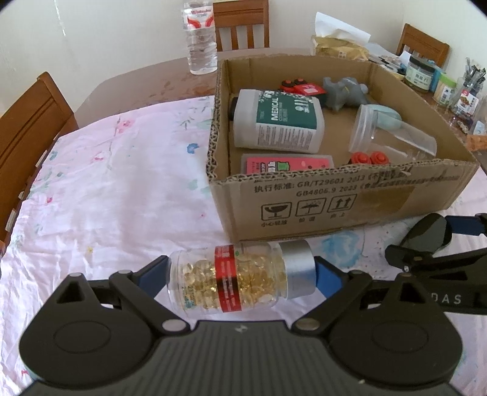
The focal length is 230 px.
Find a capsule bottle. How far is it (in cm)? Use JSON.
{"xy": [231, 276], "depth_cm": 12.3}
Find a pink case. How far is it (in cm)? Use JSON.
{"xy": [286, 163], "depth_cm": 19.8}
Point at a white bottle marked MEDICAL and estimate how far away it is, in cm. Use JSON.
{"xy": [277, 122], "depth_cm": 18.5}
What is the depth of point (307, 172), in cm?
12.5
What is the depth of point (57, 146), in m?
0.310
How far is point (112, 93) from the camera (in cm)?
42.2
